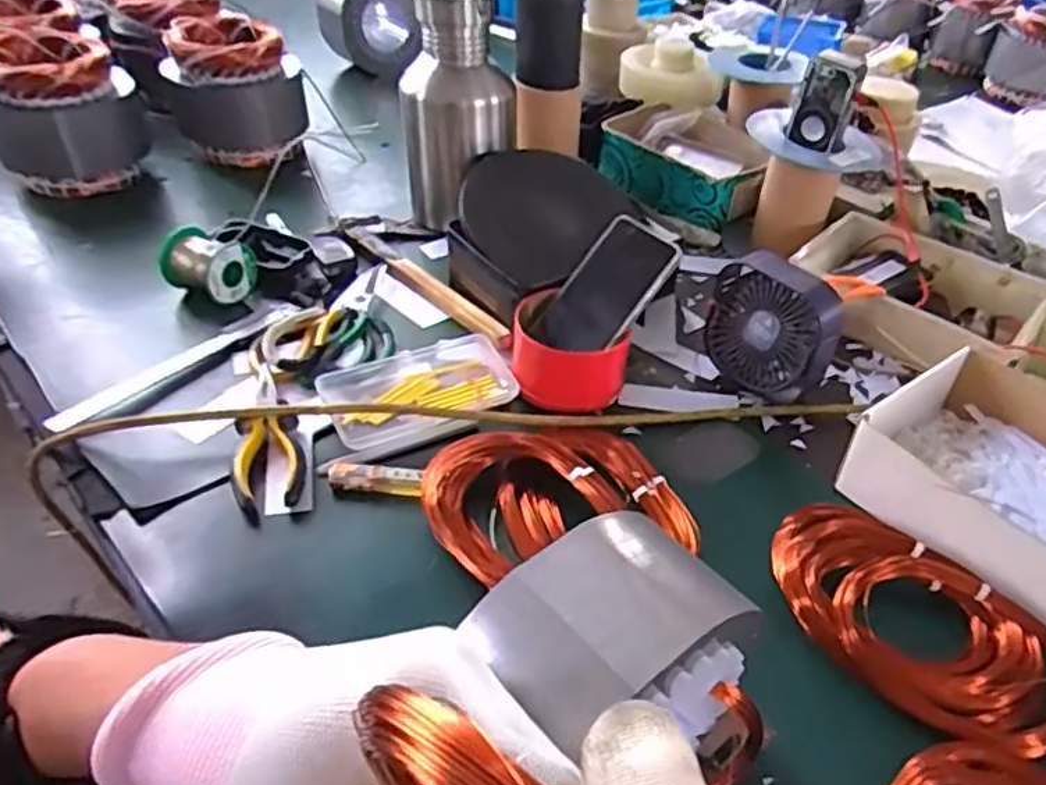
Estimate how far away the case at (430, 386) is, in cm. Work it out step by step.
Edges: (334, 423), (511, 370)
Physical span: about 15.9 cm
Apparent span = sqrt((511 - 334)^2 + (423 - 370)^2) = 185 px
Focal length: about 780 px
Depth = focal length * physical span / apparent span = 780 * 15.9 / 185 = 67.0 cm
